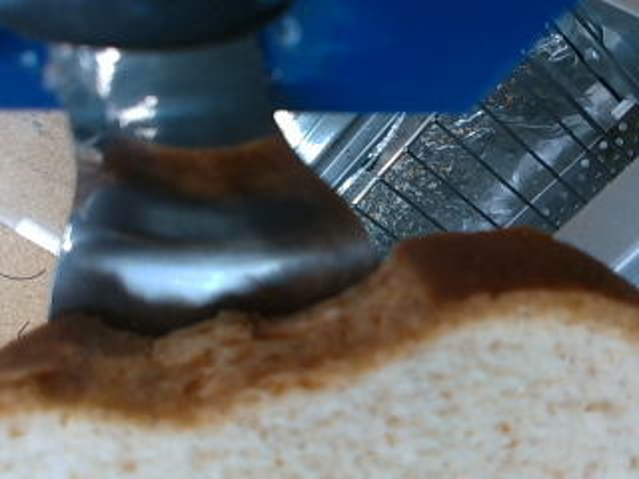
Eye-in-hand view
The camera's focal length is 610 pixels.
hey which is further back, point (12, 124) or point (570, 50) point (12, 124)
